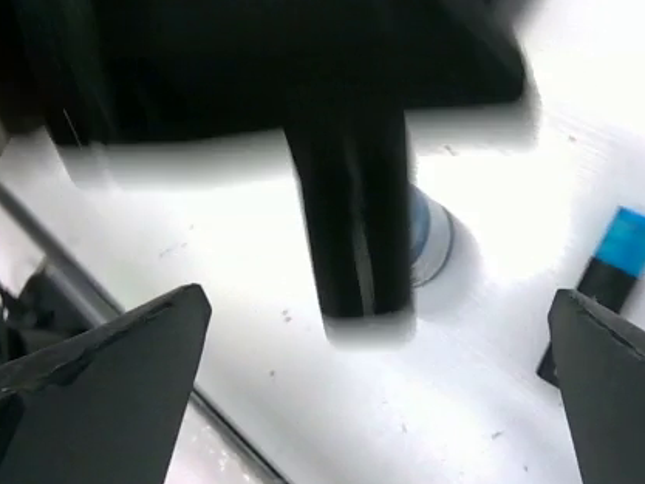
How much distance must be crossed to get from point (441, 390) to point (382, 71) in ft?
0.929

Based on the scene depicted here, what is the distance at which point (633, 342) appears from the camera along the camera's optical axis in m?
0.102

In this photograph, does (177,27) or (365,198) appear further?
(365,198)

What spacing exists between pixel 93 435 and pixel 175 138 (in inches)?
2.06

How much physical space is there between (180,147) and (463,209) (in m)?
0.285

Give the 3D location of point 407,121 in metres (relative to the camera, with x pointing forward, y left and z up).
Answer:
(0.119, -0.017, 0.024)

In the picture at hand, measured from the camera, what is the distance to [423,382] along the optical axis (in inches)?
14.51

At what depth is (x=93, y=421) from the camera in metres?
0.104

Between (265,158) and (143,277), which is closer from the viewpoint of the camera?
(265,158)

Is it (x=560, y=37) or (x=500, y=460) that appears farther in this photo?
(x=560, y=37)

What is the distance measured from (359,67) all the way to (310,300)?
319 millimetres

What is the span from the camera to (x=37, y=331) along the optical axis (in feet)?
1.572

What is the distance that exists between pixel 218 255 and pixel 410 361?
17.6cm

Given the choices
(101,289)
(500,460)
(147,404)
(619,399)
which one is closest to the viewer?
(619,399)

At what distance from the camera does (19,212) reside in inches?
24.06

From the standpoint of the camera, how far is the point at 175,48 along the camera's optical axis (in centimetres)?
11.0

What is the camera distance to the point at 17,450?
0.280 feet

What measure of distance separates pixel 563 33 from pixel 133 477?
1.151 ft

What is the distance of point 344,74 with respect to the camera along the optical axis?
0.370ft

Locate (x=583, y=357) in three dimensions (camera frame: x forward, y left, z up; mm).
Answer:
(120, -54, -24)

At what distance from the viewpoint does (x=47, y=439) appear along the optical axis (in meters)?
0.092

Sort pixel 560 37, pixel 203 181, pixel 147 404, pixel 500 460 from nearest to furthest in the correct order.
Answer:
1. pixel 147 404
2. pixel 500 460
3. pixel 560 37
4. pixel 203 181

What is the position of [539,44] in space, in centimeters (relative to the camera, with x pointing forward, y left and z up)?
(36.8, -13.7, 12.6)
